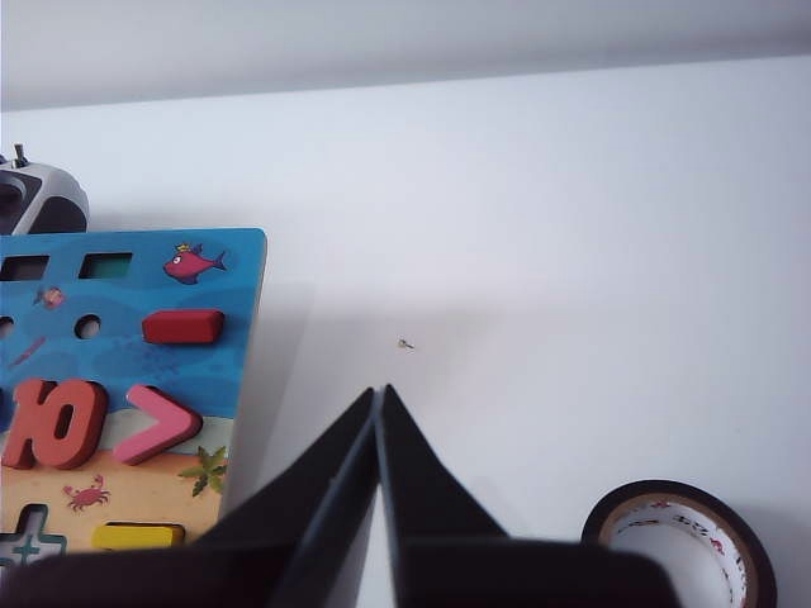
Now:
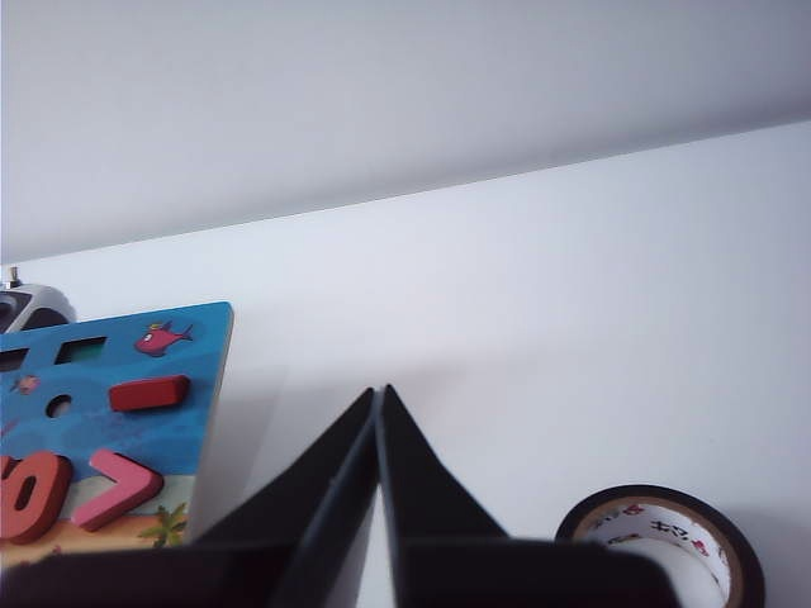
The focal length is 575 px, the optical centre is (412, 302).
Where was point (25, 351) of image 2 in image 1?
[46, 259]
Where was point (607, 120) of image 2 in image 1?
[675, 23]
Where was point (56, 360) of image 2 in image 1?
[80, 273]
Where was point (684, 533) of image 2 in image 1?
[704, 530]
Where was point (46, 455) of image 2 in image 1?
[81, 383]
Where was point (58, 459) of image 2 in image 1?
[94, 388]
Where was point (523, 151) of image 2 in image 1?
[575, 46]
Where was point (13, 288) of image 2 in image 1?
[19, 168]
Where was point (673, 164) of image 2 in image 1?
[739, 88]
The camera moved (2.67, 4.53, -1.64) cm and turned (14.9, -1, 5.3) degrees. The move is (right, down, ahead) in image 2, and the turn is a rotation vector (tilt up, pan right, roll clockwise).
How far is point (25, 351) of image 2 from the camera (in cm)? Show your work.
In image 1: (46, 259)
Lens distortion: small
With the camera's turn undone = (46, 259) rotated by (-14.9, 1, -5.3) degrees = (57, 444)
Shift in y = 444 - 351 = 93 px
Pixels from centre = 444 - 302 = 142 px
Depth = (focal length · move down - pixels from centre · move ahead) / shift = (575 · 4.53 - 142 · (-1.64)) / 93 = (2604.75 - (-232.88)) / 93 = 2837.63 / 93 = 30.5 cm
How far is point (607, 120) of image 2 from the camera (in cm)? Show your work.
In image 1: (675, 23)
Lens distortion: small
With the camera's turn undone = (675, 23) rotated by (-14.9, 1, -5.3) degrees = (645, 168)
Shift in y = 168 - 120 = 48 px
Pixels from centre = 168 - 302 = -134 px
Depth = (focal length · move down - pixels from centre · move ahead) / shift = (575 · 4.53 - (-134) · (-1.64)) / 48 = (2604.75 - 219.76) / 48 = 2384.99 / 48 = 49.7 cm
